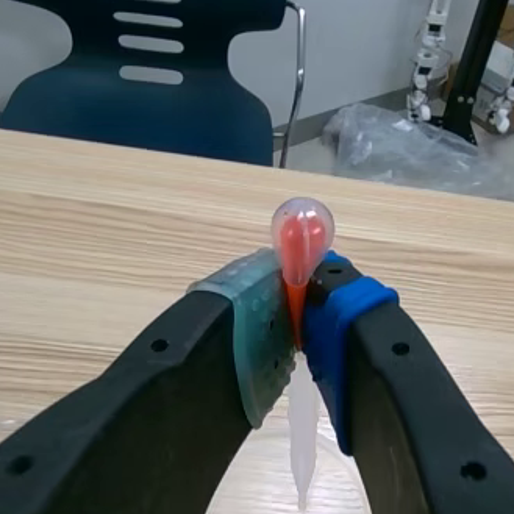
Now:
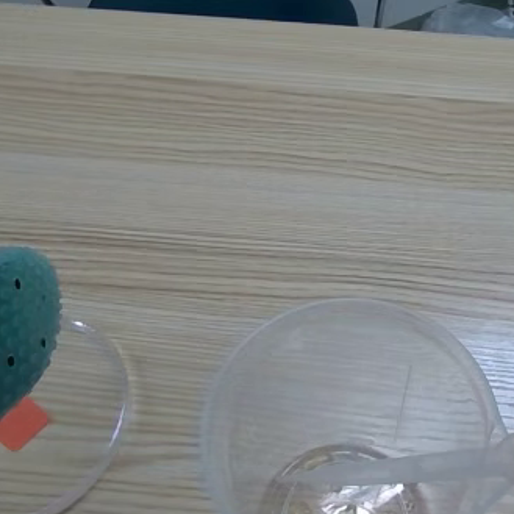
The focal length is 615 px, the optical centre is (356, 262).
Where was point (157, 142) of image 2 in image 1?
[108, 266]
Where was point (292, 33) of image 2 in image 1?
[224, 172]
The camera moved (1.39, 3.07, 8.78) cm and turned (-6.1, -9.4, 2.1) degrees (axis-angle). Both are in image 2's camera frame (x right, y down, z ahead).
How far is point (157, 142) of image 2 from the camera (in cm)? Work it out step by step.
Same point in image 1: (108, 266)
Lens distortion: small
Without the rotation = (108, 266) rotated by (6.1, 9.4, -2.1) degrees = (217, 209)
Parallax in y = 209 - 142 = 67 px
Pixels from centre = 209 - 262 = -53 px
Depth = (focal length * move down - pixels from centre * move ahead) / parallax = (615 * 3.07 - (-53) * 8.78) / 67 = (1888.05 - (-465.34)) / 67 = 2353.39 / 67 = 35.1 cm
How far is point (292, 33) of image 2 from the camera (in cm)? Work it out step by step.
Same point in image 1: (224, 172)
Lens distortion: small
Without the rotation = (224, 172) rotated by (6.1, 9.4, -2.1) degrees = (321, 110)
Parallax in y = 110 - 33 = 77 px
Pixels from centre = 110 - 262 = -152 px
Depth = (focal length * move down - pixels from centre * move ahead) / parallax = (615 * 3.07 - (-152) * 8.78) / 77 = (1888.05 - (-1334.56)) / 77 = 3222.61 / 77 = 41.9 cm
